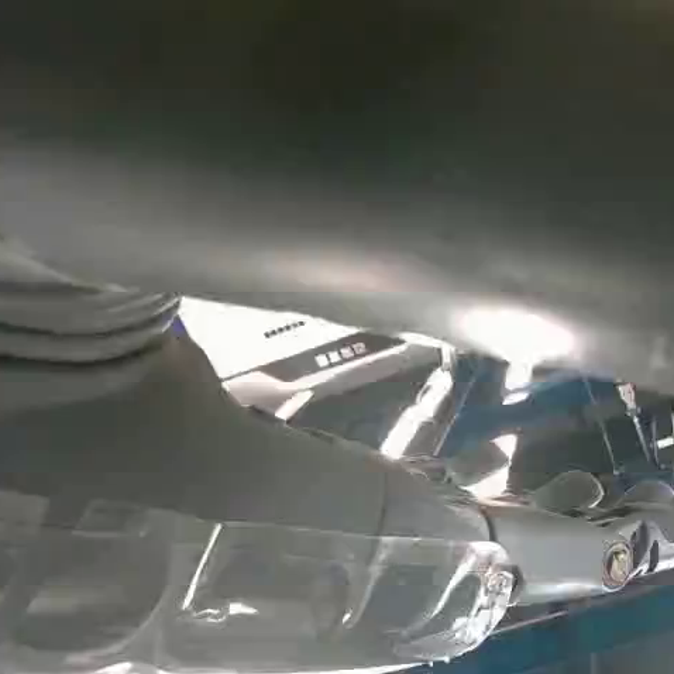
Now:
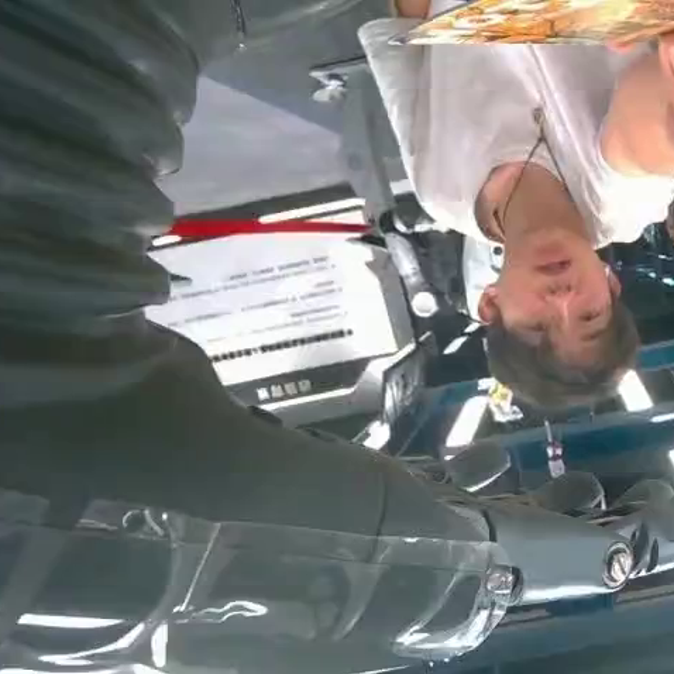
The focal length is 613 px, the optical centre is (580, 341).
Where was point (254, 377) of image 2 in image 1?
[313, 344]
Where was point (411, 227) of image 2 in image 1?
hidden
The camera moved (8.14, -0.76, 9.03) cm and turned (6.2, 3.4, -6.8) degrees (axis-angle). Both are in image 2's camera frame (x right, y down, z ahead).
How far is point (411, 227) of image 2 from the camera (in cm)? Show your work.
Match in image 1: hidden, so can't triangulate
Depth ≈ 204.2 cm
